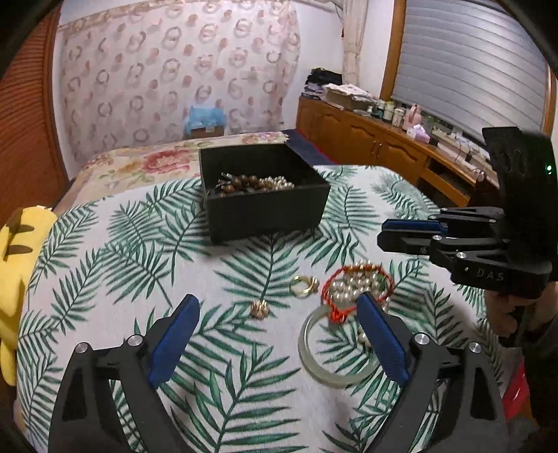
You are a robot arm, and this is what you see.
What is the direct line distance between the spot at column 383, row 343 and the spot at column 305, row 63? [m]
2.44 metres.
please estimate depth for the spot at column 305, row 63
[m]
1.67 metres.
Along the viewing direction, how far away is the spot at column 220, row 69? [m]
1.45 metres.
